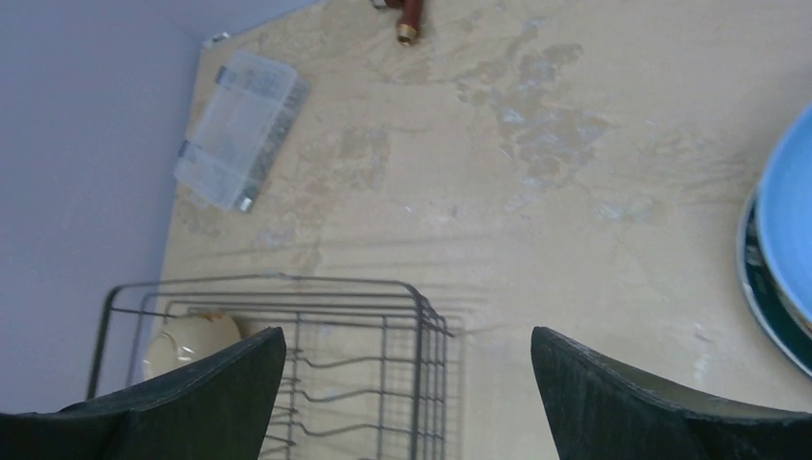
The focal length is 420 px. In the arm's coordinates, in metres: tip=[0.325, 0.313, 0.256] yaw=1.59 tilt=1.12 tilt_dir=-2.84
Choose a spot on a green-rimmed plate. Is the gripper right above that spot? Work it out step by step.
Green-rimmed plate: pixel (767, 298)
Going straight down, the gripper lands at: (551, 353)
Offset right in the image ≈ 0.145 m
Offset up in the image ≈ 0.028 m
Image right, in the arm's axes = (cos(yaw), sin(yaw)) = (cos(1.59), sin(1.59)) = (-0.019, 1.000)
Image up, in the arm's axes = (-sin(yaw), cos(yaw)) = (-1.000, -0.019)
Move = offset right * image right + offset up * image up = 0.145 * (-0.019, 1.000) + 0.028 * (-1.000, -0.019) = (-0.031, 0.144) m
Goal = tip + move = (0.325, 0.313) + (-0.031, 0.144) = (0.294, 0.457) m
Length of the move = sqrt((-0.031)^2 + 0.144^2) = 0.147 m
Lined up (within 0.02 m)? 0.147 >= 0.02, so no
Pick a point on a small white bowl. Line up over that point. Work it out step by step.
Small white bowl: pixel (191, 339)
Going straight down, the gripper lands at: (551, 353)
Offset right in the image ≈ -0.361 m
Offset up in the image ≈ 0.020 m
Image right, in the arm's axes = (cos(yaw), sin(yaw)) = (cos(1.59), sin(1.59)) = (-0.019, 1.000)
Image up, in the arm's axes = (-sin(yaw), cos(yaw)) = (-1.000, -0.019)
Move = offset right * image right + offset up * image up = -0.361 * (-0.019, 1.000) + 0.020 * (-1.000, -0.019) = (-0.013, -0.361) m
Goal = tip + move = (0.325, 0.313) + (-0.013, -0.361) = (0.312, -0.048) m
Length of the move = sqrt((-0.013)^2 + (-0.361)^2) = 0.361 m
Lined up before the move (within 0.02 m)? 0.361 >= 0.02, so no
